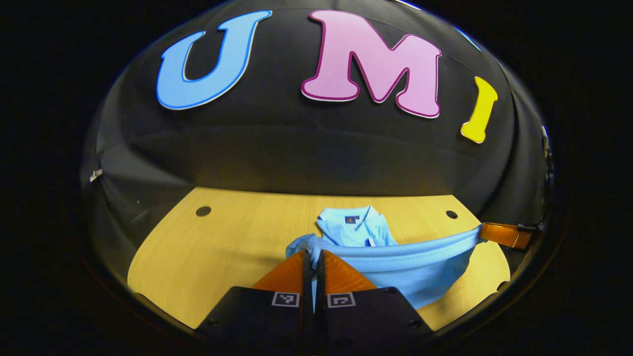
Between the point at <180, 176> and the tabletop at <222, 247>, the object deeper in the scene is the point at <180, 176>.
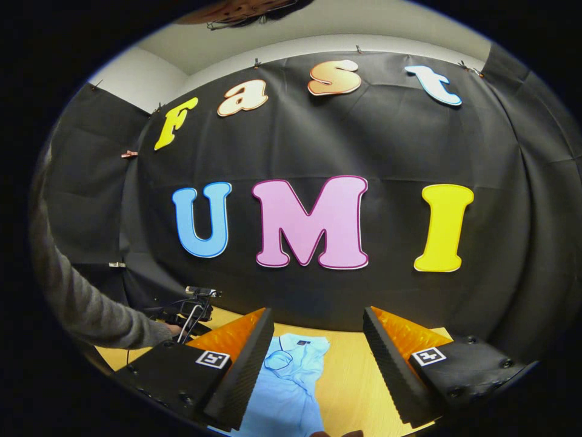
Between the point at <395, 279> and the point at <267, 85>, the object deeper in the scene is the point at <267, 85>.
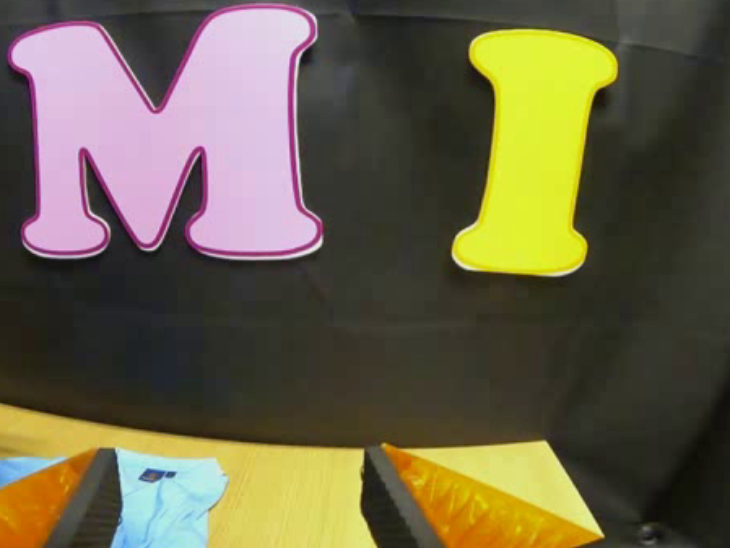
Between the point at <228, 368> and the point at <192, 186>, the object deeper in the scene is the point at <228, 368>.
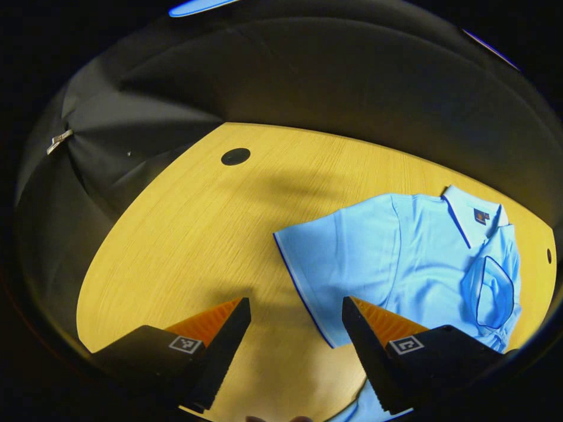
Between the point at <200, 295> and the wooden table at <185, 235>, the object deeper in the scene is the wooden table at <185, 235>.
